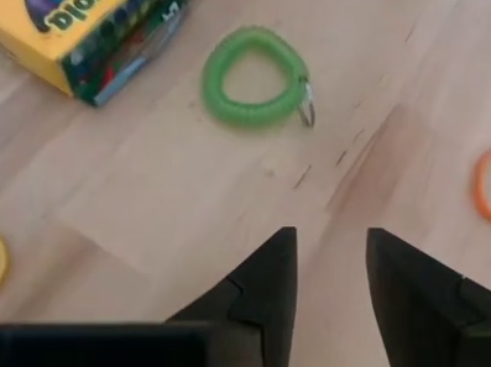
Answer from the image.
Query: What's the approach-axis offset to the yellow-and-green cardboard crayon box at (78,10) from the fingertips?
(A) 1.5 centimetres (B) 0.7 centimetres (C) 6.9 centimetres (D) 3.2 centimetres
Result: (C)
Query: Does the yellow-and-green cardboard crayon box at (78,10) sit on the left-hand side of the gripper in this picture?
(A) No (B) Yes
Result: (B)
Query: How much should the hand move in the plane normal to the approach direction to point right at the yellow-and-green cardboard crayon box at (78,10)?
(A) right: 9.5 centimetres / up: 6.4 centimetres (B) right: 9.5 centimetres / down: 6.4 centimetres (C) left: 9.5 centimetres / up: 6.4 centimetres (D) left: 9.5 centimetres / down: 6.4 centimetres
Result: (C)
